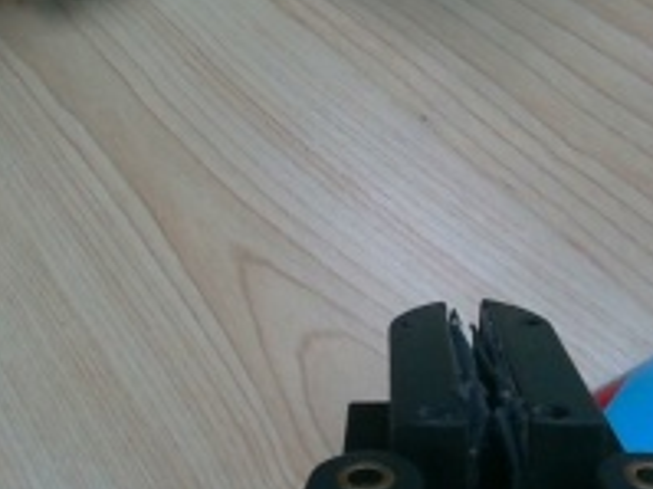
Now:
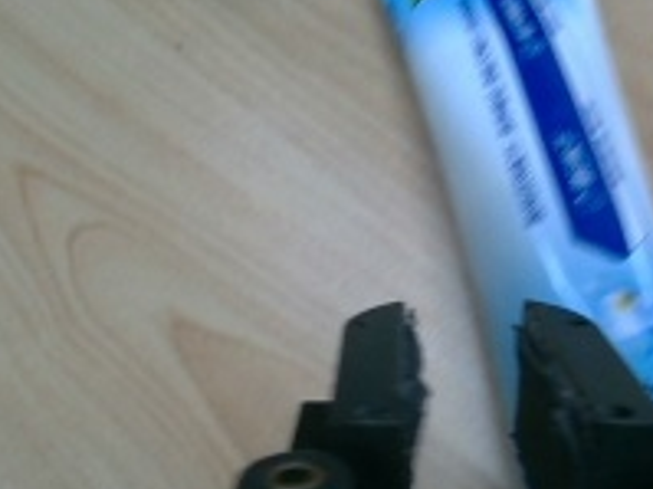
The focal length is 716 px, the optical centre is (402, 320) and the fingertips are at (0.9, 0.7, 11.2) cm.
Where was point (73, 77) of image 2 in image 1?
[300, 147]
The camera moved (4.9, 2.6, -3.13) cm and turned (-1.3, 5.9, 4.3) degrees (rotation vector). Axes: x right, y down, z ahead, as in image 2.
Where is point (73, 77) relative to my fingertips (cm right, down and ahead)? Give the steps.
Match in image 1: (300, 147)
Lens distortion: small
Without the rotation = (300, 147) rotated by (1.3, -5.9, -4.3) degrees = (209, 137)
Shift in x = 209 - 73 = 136 px
Pixels from centre = 209 - 402 = -193 px
Depth = (focal length * move right - pixels from centre * move ahead) / shift = (716 * 4.9 - (-193) * (-3.13)) / 136 = (3508.4 - 604.09) / 136 = 2904.31 / 136 = 21.4 cm
Right of the camera = (x - centre x) * depth / focal length = (73 - 402) * 21.4 / 716 = -9.8 cm
Down from the camera = (y - centre y) * depth / focal length = (77 - 320) * 21.4 / 716 = -7.3 cm
Offset = (right, down, depth) - fingertips = (-9.8, -7.3, 21.4) - (0.9, 0.7, 11.2) = (-10.7, -8.0, 10.2) cm
Would closing now pinch that exact spot? no
